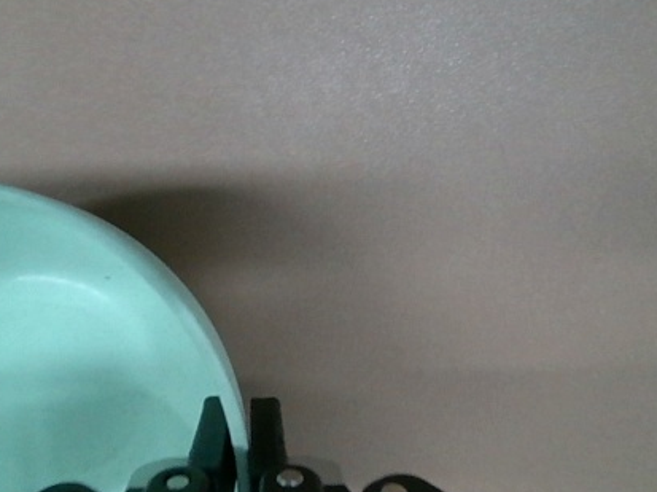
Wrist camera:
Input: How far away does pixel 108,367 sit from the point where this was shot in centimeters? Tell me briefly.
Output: The depth is 18 centimeters.
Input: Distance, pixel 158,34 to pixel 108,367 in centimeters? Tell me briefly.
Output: 10 centimeters or so.
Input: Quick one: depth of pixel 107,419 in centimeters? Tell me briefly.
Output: About 18 centimeters from the camera.
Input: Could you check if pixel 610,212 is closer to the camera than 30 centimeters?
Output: Yep.
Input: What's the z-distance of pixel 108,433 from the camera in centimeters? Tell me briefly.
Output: I'd say 18 centimeters.
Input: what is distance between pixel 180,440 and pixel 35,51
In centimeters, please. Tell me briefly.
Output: The distance is about 12 centimeters.
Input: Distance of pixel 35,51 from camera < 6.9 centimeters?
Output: Nope.
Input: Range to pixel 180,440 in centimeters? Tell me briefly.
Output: The depth is 18 centimeters.
